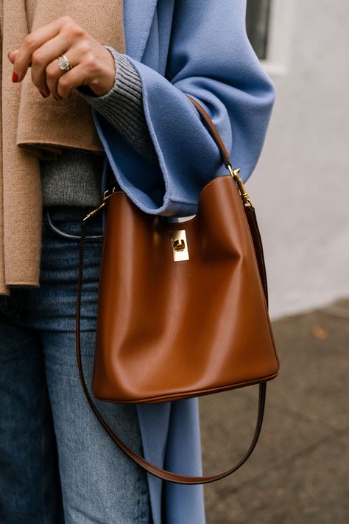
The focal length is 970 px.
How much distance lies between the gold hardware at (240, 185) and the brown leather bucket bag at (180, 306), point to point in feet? 0.6
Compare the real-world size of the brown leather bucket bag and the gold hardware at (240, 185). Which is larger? brown leather bucket bag
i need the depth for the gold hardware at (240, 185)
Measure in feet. 4.1
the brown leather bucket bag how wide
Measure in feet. 0.8
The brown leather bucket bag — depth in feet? 4.0
